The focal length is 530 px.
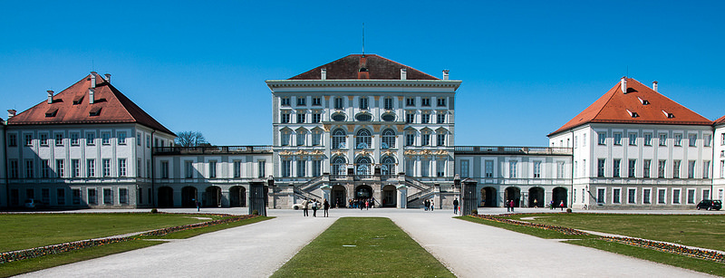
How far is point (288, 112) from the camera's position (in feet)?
208

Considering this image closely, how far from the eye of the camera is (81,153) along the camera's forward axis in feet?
197

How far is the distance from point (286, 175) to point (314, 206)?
87.5 ft

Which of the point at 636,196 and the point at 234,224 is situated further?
the point at 636,196

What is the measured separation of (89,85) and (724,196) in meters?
73.1

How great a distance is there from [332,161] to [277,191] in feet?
33.5

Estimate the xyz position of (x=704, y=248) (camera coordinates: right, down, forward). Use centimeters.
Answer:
(1083, 347, 1667)

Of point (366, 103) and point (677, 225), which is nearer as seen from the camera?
point (677, 225)

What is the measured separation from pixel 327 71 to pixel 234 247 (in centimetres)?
4993

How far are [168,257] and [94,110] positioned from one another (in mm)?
52936

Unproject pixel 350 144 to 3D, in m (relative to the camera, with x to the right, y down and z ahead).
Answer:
(-1.47, 0.65, 63.25)

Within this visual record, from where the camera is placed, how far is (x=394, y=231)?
23.0 m

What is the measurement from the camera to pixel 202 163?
2530 inches

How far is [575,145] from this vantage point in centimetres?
6356

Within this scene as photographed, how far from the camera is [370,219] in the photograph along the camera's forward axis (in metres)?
33.2

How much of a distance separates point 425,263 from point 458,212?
113ft

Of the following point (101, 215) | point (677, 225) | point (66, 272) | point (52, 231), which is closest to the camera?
point (66, 272)

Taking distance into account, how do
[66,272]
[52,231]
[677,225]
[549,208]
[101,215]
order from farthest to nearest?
[549,208] → [101,215] → [677,225] → [52,231] → [66,272]

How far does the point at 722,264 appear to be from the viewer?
13.0m

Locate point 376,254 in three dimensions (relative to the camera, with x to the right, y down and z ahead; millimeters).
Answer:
(388, 3200, 14523)

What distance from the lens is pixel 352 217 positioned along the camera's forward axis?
3612cm

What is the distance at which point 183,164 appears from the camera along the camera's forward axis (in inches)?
2522

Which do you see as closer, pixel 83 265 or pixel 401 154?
pixel 83 265
